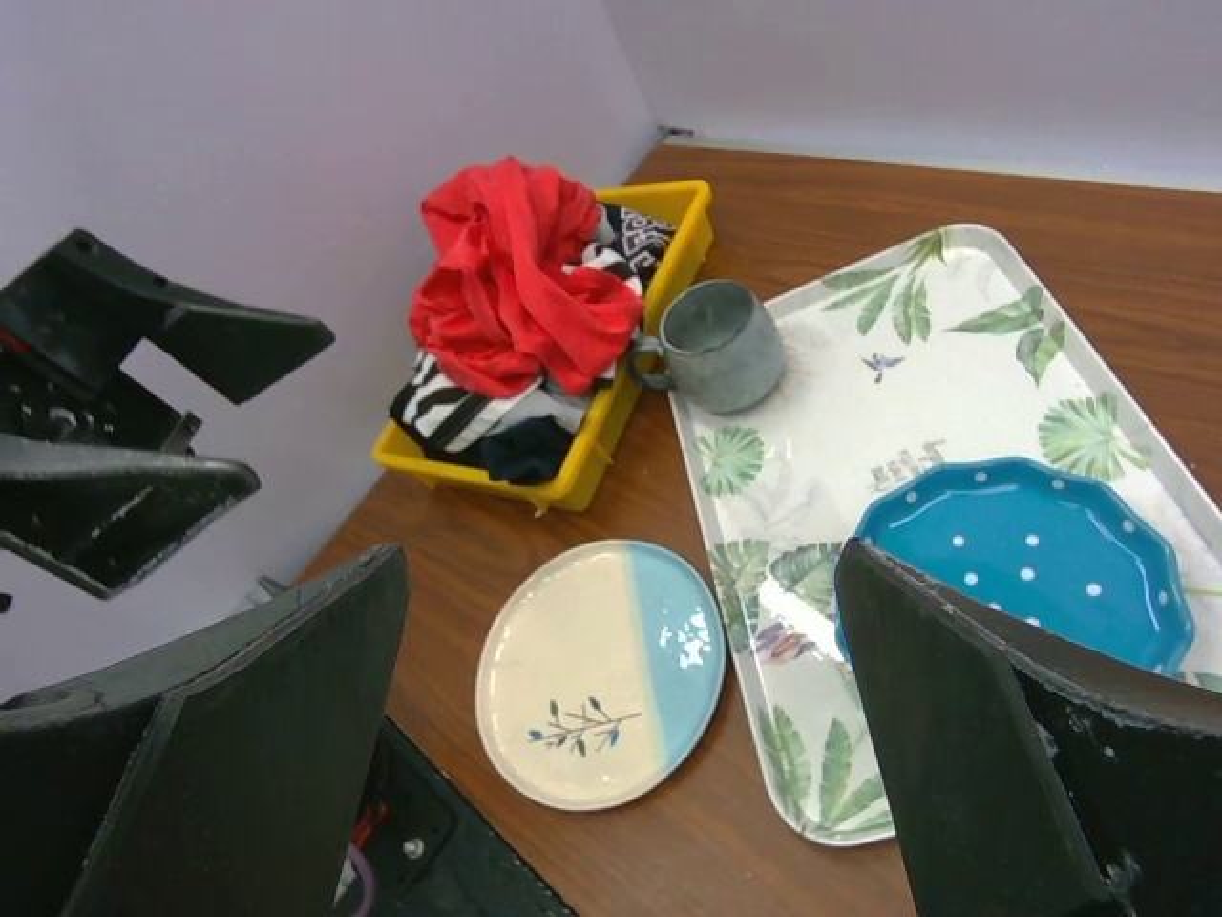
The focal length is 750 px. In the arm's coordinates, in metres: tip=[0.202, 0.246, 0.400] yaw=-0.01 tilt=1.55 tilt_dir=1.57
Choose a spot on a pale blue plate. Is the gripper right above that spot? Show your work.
Pale blue plate: at (1033, 539)
Spot straight below the gripper: (911, 879)
Error right in the picture ≈ 0.120 m
Error up in the picture ≈ 0.183 m
Picture right, in the arm's axes = (cos(yaw), sin(yaw)) = (cos(-0.01), sin(-0.01)) = (1.000, -0.010)
Picture up, in the arm's axes = (-sin(yaw), cos(yaw)) = (0.010, 1.000)
Move = error right × picture right + error up × picture up = 0.120 × (1.000, -0.010) + 0.183 × (0.010, 1.000) = (0.122, 0.182) m
Target = tip + move = (0.202, 0.246) + (0.122, 0.182) = (0.324, 0.428) m
Length of the move = √(0.122² + 0.182²) = 0.219 m
Lined up (within 0.02 m)? 0.219 ≥ 0.02, so no
